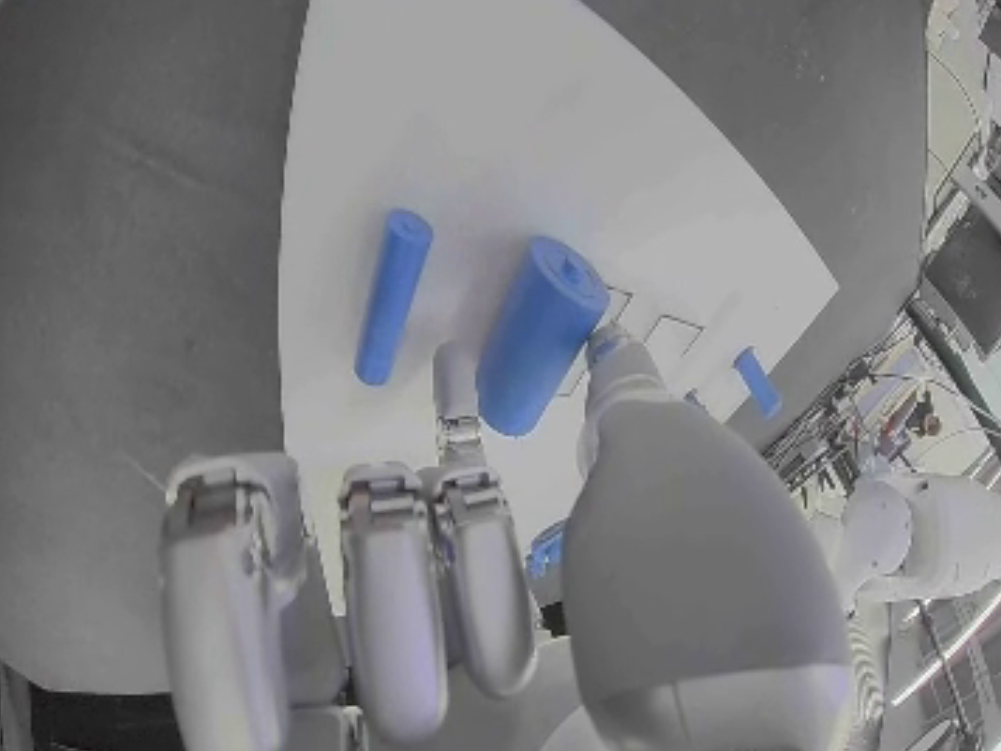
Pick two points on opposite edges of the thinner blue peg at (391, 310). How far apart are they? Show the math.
True span ≈ 5.0 cm
Opposite edges: (376, 383), (412, 212)
Span in the image = √((412 − 376)² + (383 − 212)²) = 175 px
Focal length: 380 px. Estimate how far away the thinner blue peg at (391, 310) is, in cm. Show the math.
Distance = focal length × true span / span in the image = 380 × 5.0 / 175 = 10.9 cm
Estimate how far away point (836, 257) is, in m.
0.249
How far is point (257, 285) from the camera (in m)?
0.100
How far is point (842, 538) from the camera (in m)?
0.308
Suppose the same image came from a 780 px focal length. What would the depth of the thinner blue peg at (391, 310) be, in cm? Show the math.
Distance = focal length × true span / span in the image = 780 × 5.0 / 175 = 22.3 cm
